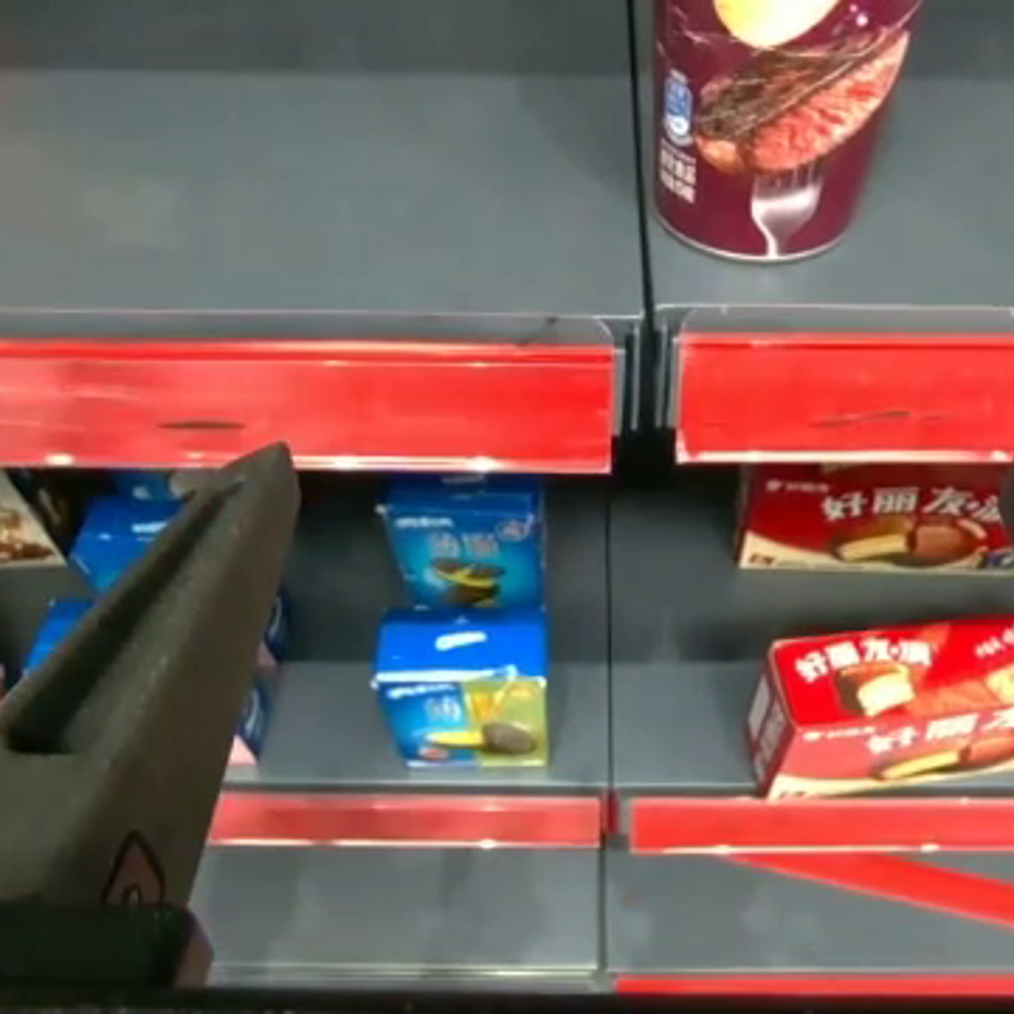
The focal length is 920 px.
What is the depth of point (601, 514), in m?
0.74
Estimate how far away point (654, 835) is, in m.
0.61
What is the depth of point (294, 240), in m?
0.30
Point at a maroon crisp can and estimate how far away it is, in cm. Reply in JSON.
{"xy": [778, 114], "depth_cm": 25.4}
